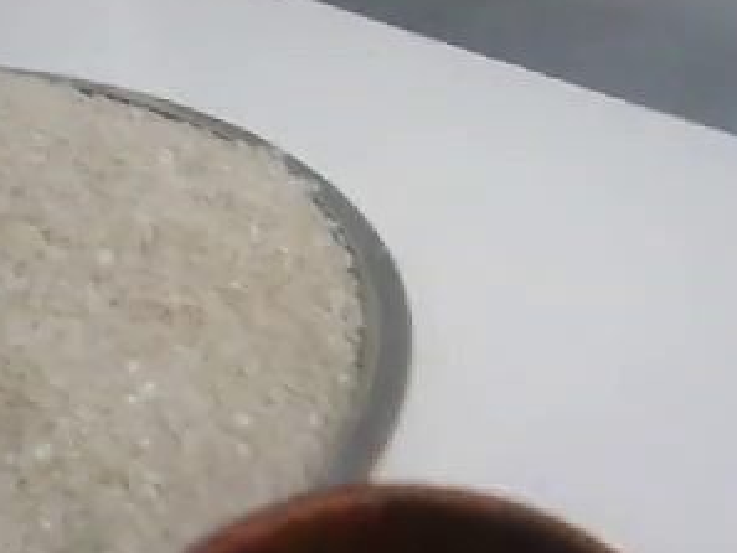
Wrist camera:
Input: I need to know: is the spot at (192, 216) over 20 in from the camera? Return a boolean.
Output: False
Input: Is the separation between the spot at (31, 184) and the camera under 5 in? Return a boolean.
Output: False
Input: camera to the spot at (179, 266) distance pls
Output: 11 in
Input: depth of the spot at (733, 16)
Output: 18 in
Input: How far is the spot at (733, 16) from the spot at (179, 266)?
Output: 11 in
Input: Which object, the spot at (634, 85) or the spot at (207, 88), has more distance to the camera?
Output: The spot at (634, 85)
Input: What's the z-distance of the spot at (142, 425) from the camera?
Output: 10 in
